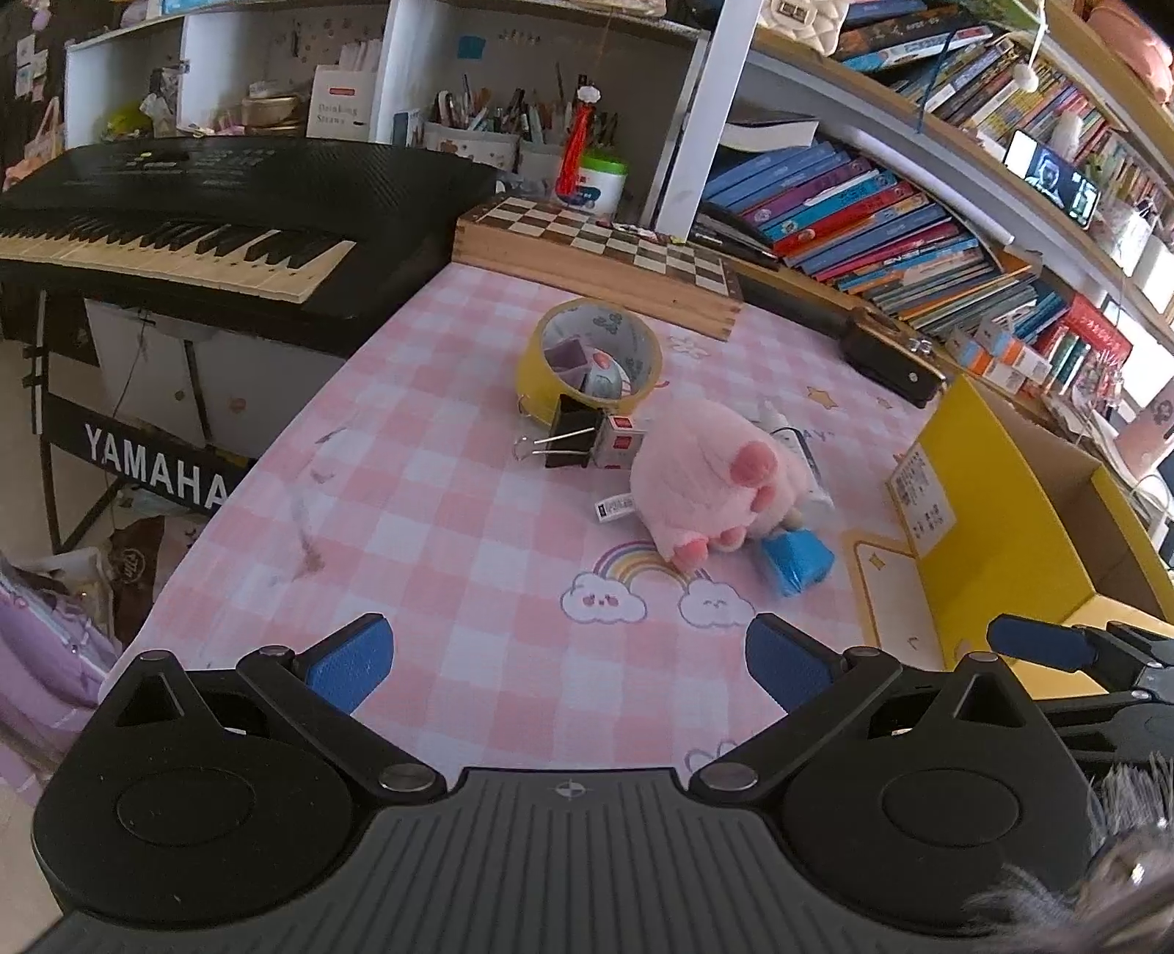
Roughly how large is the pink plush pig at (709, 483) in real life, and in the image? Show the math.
Actual span ~ 7.8 cm
Endpoints: (658, 415), (746, 531)
Apparent span = sqrt((746 - 658)**2 + (531 - 415)**2) = 146 px
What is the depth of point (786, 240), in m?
0.644
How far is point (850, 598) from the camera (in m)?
0.309
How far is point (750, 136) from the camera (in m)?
0.531
